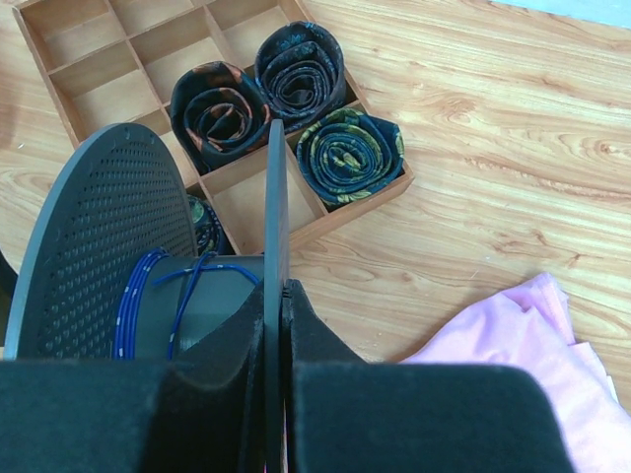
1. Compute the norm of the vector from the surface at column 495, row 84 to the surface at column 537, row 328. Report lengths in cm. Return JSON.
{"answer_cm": 26.0}
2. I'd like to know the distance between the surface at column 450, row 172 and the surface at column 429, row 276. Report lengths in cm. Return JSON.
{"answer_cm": 11.0}
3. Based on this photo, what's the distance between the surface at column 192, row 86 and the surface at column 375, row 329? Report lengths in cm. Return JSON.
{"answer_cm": 27.8}
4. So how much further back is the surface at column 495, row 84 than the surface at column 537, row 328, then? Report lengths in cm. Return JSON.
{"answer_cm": 9.1}
